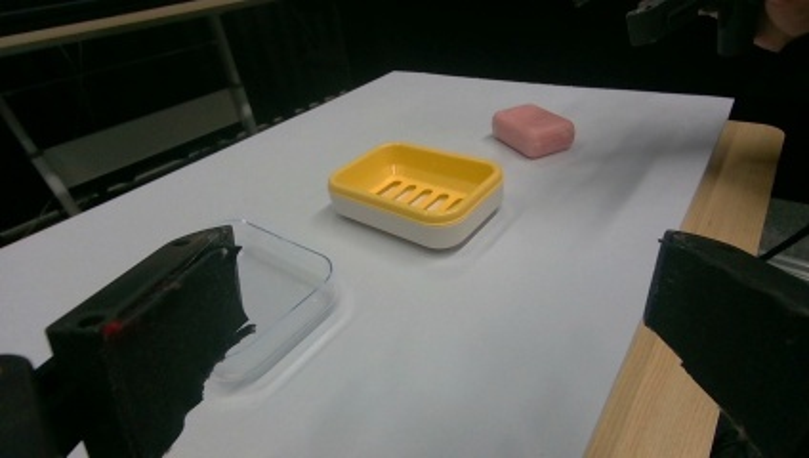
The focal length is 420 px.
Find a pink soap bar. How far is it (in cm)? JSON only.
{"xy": [531, 128], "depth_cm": 40.4}
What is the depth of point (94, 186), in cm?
169.7
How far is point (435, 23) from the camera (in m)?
1.248
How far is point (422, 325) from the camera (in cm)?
25.3
